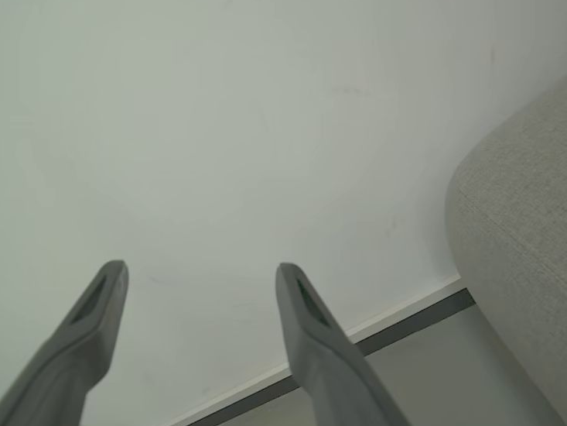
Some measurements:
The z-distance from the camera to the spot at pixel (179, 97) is 516mm.
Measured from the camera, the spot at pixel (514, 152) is 378mm away.
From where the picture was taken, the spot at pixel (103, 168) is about 546mm away.
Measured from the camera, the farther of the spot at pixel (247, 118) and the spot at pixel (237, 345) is the spot at pixel (237, 345).
